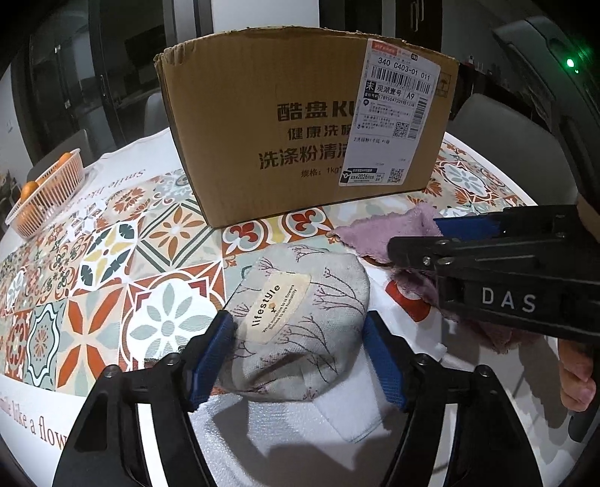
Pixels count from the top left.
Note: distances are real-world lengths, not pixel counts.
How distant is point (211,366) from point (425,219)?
15.6 cm

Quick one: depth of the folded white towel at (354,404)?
9.8 cm

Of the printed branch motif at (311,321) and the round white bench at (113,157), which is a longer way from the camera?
the round white bench

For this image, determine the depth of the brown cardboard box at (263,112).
12.3 cm

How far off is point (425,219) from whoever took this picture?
14.3 cm

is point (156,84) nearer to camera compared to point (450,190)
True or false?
false

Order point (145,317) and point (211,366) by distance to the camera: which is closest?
point (211,366)

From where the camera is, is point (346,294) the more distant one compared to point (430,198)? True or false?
false

